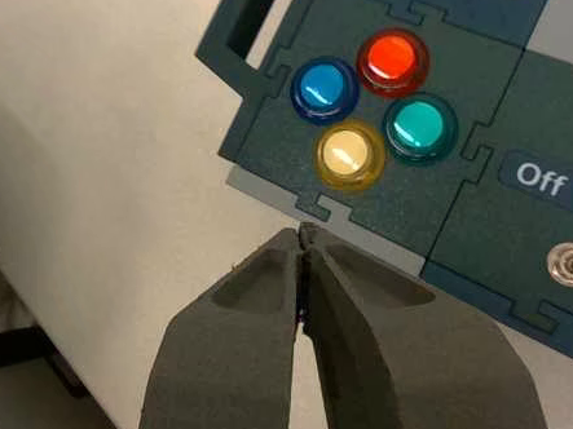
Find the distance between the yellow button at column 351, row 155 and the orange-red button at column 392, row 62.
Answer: 4.5 cm
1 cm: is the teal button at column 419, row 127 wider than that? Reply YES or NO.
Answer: YES
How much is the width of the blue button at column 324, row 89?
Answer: 3.2 cm
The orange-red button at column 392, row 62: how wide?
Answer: 3.1 cm
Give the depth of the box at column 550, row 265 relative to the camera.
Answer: 21.5 cm
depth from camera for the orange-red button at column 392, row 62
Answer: 24.3 cm
